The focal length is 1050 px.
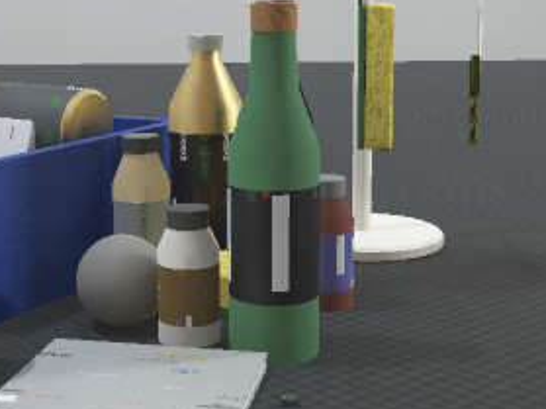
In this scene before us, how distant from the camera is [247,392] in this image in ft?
2.029

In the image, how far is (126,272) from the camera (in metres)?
0.728

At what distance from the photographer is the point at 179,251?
27.81 inches

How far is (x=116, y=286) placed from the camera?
727 mm

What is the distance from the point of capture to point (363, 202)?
0.994 meters

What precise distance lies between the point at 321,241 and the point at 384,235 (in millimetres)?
203

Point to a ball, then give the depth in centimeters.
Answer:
(120, 280), 72.7 centimeters

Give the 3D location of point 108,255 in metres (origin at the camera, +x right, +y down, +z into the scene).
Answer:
(-0.115, 0.036, 0.733)

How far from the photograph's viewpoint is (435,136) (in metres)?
1.714

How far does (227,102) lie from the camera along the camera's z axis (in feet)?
2.902

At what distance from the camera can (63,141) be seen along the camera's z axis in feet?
2.850

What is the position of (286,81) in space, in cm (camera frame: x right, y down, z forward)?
(0.9, -7.8, 66.8)

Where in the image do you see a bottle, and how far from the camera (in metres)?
(188,278), 0.708 metres
